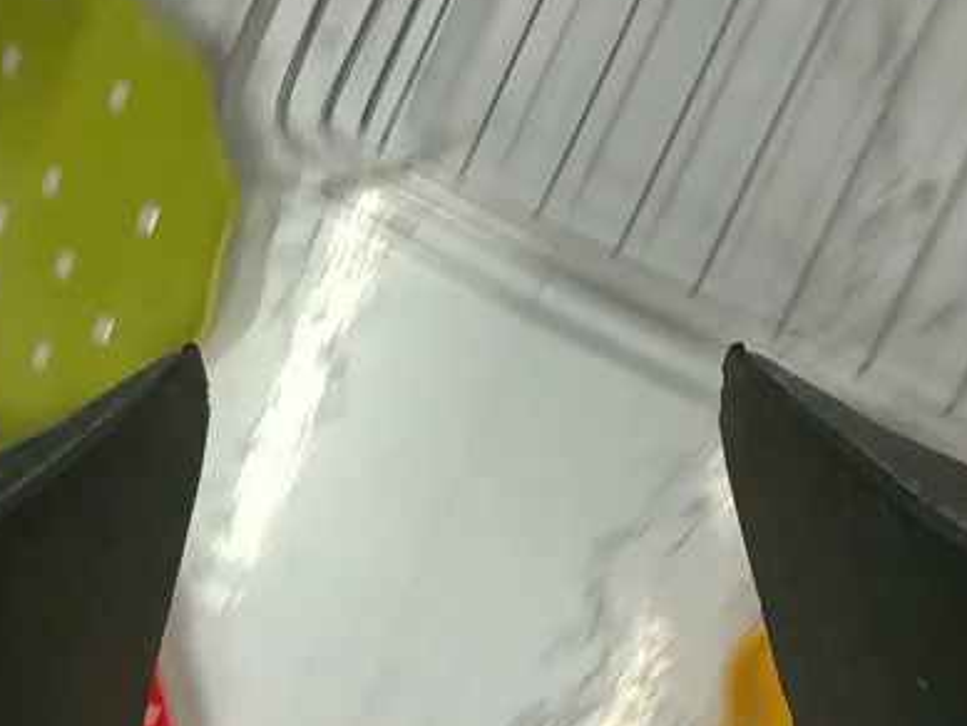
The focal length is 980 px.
Operator: To widen the gripper's gap from the dish rack located at (804,16), is a move to the left or to the right needed?
Robot: left
Operator: Is 300 millimeters forward too far, in the sense that the gripper's fingertips would go past the dish rack located at (804,16)? True or false?
Robot: true
